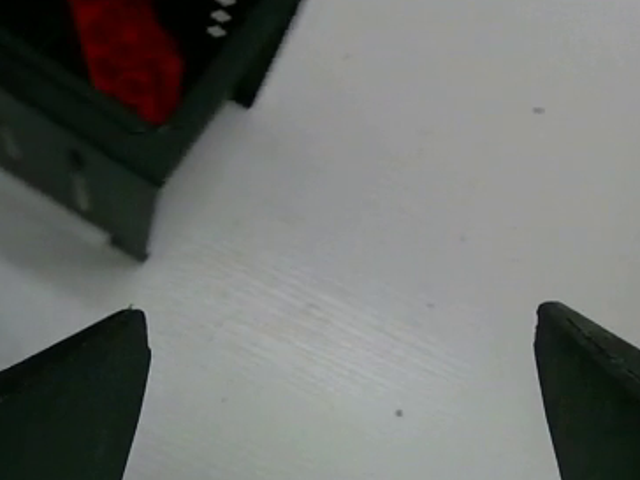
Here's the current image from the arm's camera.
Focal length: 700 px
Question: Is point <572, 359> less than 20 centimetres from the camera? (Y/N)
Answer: Y

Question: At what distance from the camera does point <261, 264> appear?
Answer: ~36.0 centimetres

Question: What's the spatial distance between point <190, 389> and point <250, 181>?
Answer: ~10.9 centimetres

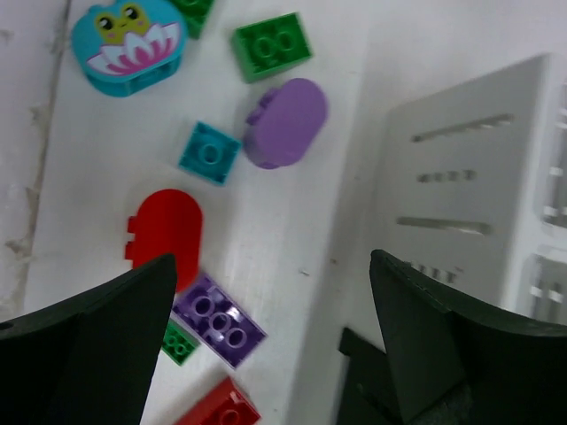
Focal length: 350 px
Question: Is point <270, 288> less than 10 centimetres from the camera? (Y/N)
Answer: N

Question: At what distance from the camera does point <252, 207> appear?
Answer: ~25.5 centimetres

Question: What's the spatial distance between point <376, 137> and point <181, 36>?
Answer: ~16.8 centimetres

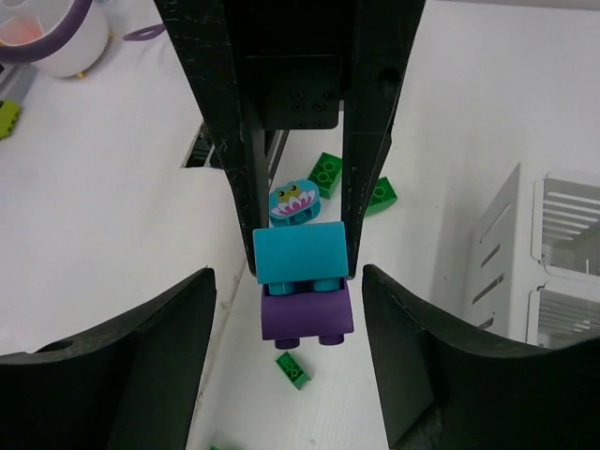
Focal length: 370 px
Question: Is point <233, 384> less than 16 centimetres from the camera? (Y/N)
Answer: N

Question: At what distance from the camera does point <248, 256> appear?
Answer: ~15.5 centimetres

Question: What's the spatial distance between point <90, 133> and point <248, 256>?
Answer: ~49.4 centimetres

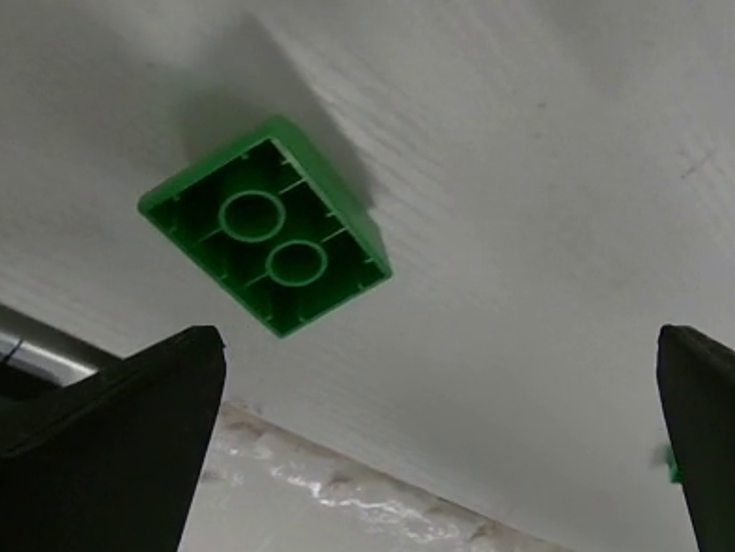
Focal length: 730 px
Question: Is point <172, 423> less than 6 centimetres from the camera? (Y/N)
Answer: N

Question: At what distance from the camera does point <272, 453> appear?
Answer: ~24.1 centimetres

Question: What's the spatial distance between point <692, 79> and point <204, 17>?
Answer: ~11.6 centimetres

